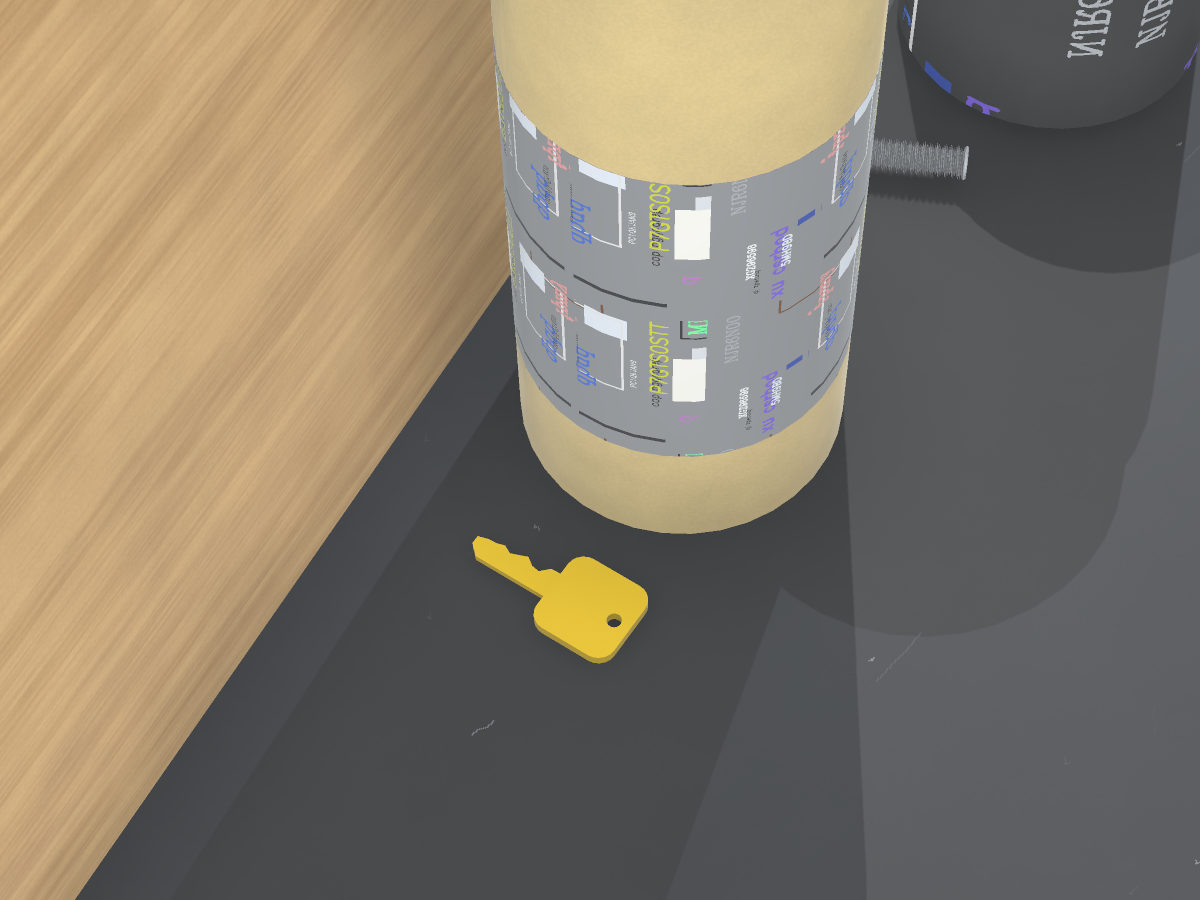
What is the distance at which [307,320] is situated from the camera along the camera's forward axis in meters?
0.665

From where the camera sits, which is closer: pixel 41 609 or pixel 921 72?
pixel 41 609

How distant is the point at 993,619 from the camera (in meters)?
0.726

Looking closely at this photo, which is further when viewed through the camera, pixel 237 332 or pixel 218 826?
pixel 218 826

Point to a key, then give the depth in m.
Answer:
(574,600), 0.727 m

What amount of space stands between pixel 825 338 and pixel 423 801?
0.503ft

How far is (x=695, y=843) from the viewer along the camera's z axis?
695mm

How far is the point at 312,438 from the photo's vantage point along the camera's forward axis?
0.701 metres

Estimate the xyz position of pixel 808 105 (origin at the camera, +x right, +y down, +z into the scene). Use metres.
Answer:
(0.044, -0.073, 0.595)

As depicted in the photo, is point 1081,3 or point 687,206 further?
point 1081,3

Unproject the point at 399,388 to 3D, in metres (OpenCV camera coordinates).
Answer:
(-0.053, -0.016, 0.742)

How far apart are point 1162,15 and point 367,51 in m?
0.249

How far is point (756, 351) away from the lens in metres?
0.670

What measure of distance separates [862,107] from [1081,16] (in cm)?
16.1

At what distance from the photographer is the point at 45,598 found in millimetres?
600

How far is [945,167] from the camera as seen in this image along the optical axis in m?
0.786

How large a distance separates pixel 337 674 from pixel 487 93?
6.05 inches

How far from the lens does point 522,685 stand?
2.355 feet
